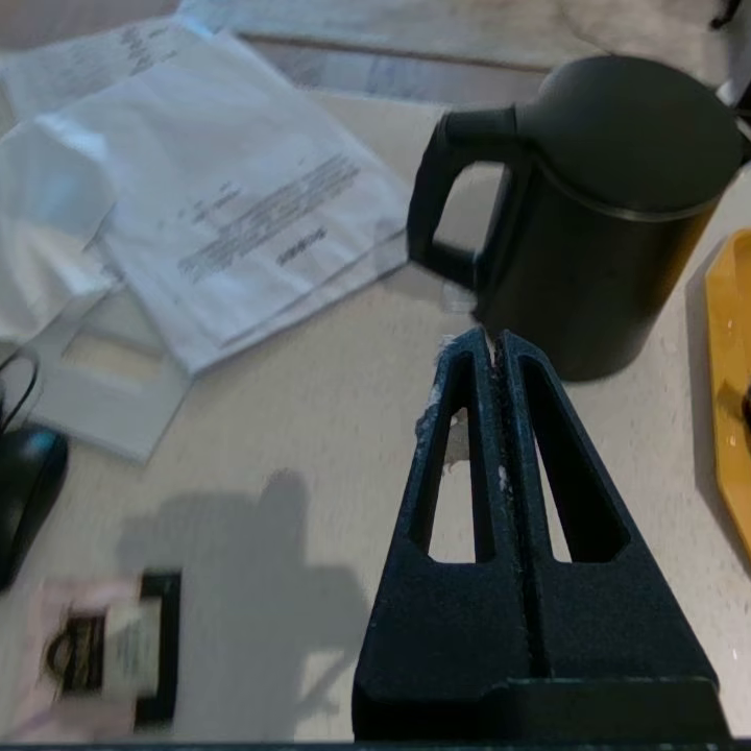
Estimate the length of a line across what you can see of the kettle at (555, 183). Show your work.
Actual span ~ 16.5 cm
Endpoints: (445, 115), (685, 263)
Span in pixels = sqrt((685 - 445)**2 + (263 - 115)**2) = 282 px
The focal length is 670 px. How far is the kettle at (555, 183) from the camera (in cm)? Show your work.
Distance = focal length * actual span / span in pixels = 670 * 16.5 / 282 = 39.2 cm
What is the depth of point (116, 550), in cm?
44.2
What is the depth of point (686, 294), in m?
0.554
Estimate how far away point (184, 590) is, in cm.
43.2
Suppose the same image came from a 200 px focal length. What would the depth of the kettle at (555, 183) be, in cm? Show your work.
Distance = focal length * actual span / span in pixels = 200 * 16.5 / 282 = 11.7 cm
